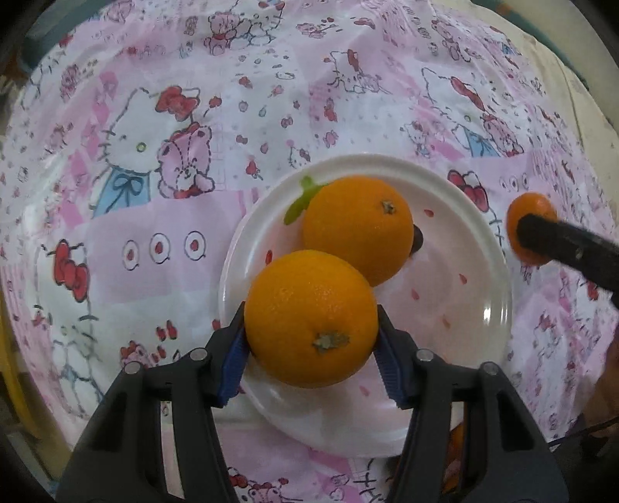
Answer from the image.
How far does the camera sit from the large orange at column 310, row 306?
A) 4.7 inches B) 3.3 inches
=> B
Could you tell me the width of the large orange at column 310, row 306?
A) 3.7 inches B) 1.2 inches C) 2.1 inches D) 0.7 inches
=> C
